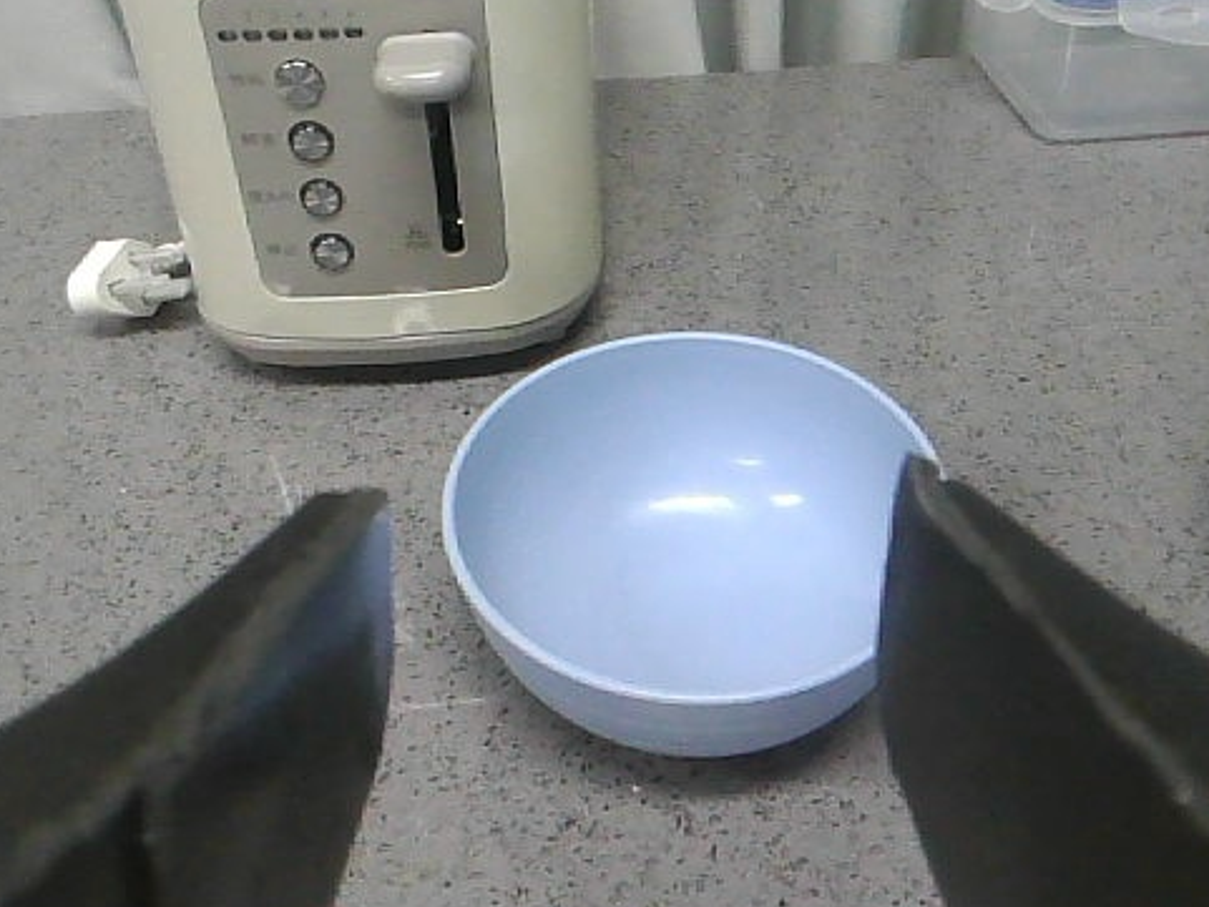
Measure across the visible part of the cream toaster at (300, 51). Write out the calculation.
True size ≈ 14.0 cm
Edge pixels: (136, 62), (588, 34)
Apparent size = √((588 - 136)² + (62 - 34)²) = 453 px
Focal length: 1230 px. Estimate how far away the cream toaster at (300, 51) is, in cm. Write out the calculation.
Depth = focal length × true size / apparent size = 1230 × 14.0 / 453 = 38.0 cm
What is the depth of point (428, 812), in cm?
31.2
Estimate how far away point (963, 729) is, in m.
0.10
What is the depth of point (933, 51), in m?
0.70
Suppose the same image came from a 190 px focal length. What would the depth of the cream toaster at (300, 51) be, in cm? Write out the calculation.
Depth = focal length × true size / apparent size = 190 × 14.0 / 453 = 5.9 cm
